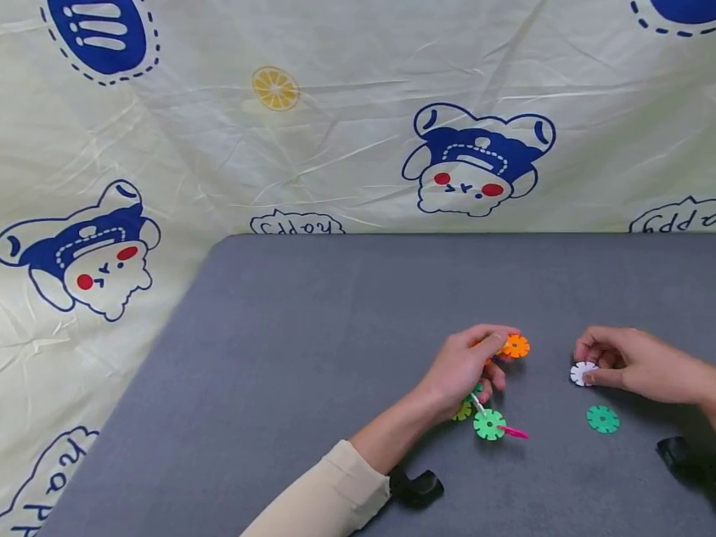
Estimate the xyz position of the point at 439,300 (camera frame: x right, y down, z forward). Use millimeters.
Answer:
(121, 52, 608)

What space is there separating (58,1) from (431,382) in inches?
23.39

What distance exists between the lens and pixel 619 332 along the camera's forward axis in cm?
42.8

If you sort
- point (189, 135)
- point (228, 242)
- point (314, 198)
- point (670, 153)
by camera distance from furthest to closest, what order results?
1. point (228, 242)
2. point (314, 198)
3. point (189, 135)
4. point (670, 153)

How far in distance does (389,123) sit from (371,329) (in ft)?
1.036

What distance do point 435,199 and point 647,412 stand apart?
403mm

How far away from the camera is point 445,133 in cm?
54.0

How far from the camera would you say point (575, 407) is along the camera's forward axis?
46.2 cm

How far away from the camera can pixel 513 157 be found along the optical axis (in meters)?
0.529

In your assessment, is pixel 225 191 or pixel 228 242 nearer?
pixel 225 191

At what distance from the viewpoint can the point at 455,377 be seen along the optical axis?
0.415 meters

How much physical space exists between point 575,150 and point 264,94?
404 millimetres

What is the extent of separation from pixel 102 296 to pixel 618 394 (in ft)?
2.202

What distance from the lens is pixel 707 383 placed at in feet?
1.163

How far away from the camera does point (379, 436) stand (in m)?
0.406

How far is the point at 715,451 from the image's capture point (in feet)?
1.195

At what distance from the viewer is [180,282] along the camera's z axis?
72.8 cm

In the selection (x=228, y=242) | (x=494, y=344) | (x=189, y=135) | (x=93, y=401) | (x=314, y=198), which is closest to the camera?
(x=494, y=344)

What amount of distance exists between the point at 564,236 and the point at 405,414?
1.431 ft

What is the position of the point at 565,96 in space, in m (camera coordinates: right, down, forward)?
(0.238, -0.218, 0.455)

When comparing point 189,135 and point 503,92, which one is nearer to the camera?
point 503,92

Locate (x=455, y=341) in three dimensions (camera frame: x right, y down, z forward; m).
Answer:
(0.109, 0.090, 0.454)
